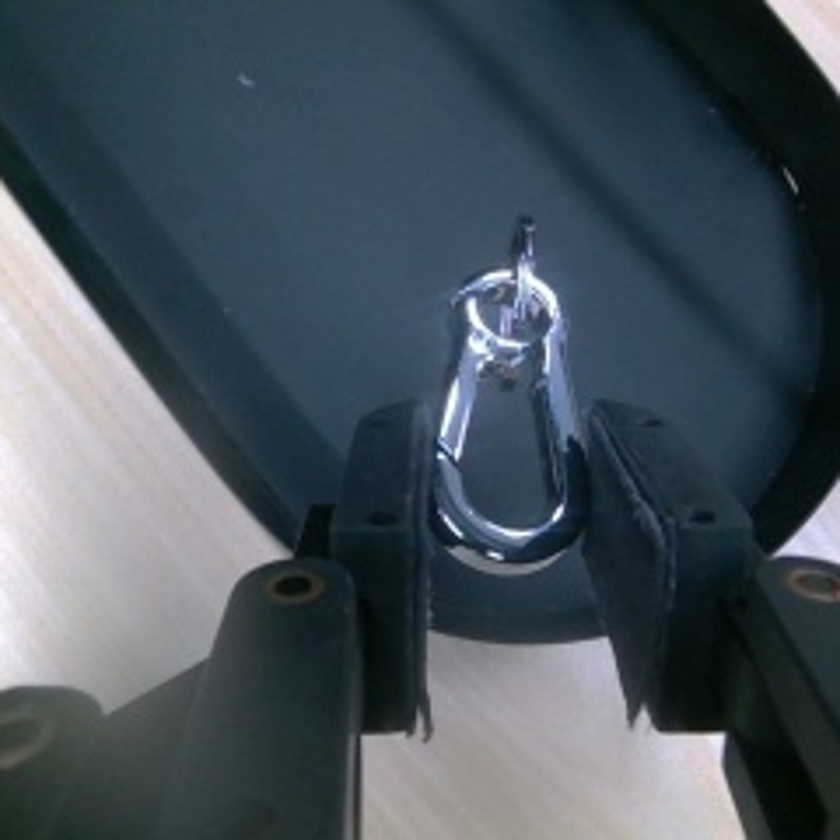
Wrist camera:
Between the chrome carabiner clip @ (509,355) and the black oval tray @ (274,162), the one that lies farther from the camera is the black oval tray.
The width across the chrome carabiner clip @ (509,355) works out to 0.7in.
